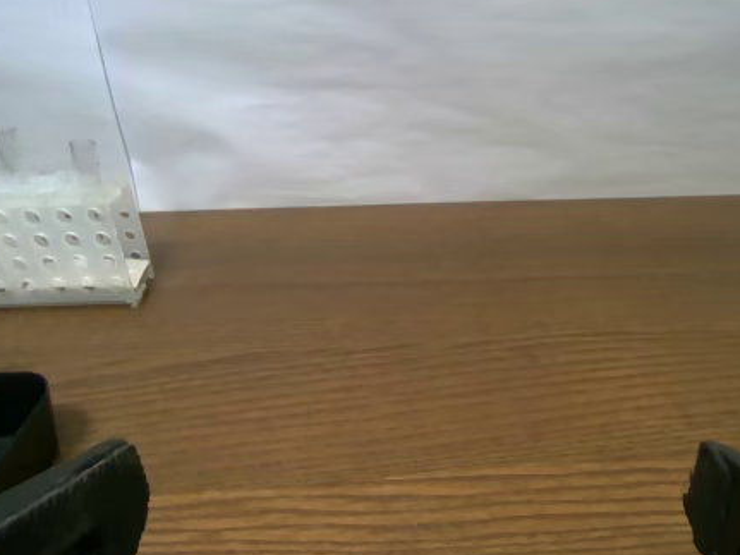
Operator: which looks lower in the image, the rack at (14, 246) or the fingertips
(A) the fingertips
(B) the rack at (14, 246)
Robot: A
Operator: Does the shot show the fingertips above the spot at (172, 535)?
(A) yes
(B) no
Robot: A
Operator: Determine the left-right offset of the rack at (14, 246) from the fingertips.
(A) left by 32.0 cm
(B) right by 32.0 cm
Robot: A
